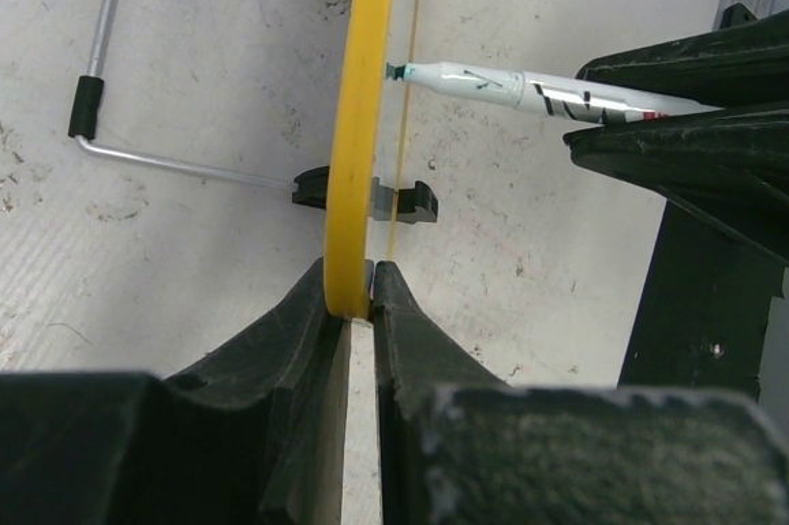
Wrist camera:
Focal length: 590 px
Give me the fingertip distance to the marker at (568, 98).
about 67 millimetres

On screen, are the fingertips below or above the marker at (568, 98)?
below

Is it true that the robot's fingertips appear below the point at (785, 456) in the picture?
no

